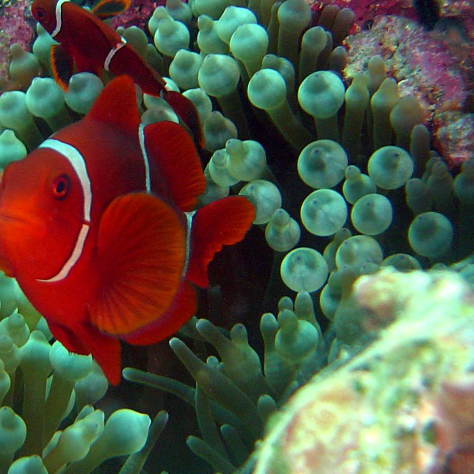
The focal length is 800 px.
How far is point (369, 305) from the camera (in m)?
0.225
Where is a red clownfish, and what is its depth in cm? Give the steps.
Pixel: (106, 228)
Edge pixels: (12, 162), (195, 302)
Apparent size = √((195 − 12)² + (302 − 162)²) = 230 px
Real size ≈ 8.0 cm
Depth = focal length × real size ÷ apparent size = 800 × 8.0 ÷ 230 = 27.8 cm
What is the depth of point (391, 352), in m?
0.206
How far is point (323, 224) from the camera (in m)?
0.344
